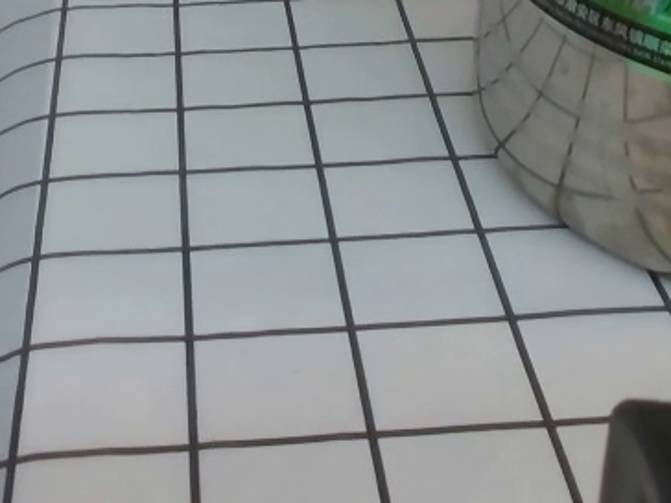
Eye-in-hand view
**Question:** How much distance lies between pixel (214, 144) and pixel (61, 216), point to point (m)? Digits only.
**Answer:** 0.070

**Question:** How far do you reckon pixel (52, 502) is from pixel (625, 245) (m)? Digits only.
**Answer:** 0.206

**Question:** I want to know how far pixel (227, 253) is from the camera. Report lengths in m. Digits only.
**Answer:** 0.388

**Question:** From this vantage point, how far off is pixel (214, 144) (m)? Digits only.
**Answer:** 0.437

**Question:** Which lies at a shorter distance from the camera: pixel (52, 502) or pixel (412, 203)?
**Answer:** pixel (52, 502)

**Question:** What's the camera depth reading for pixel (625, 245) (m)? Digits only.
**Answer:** 0.388

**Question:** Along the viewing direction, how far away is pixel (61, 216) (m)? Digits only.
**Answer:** 0.402

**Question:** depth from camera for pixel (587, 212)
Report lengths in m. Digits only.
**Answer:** 0.392

